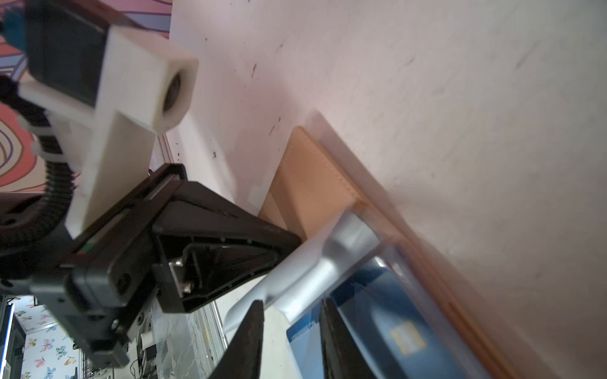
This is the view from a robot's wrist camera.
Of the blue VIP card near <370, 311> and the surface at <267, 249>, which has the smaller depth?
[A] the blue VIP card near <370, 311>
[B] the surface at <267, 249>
A

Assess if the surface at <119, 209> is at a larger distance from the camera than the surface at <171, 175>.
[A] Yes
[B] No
B

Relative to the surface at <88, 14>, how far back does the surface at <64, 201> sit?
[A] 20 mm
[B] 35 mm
B

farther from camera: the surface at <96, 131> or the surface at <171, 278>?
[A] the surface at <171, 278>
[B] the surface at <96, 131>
A

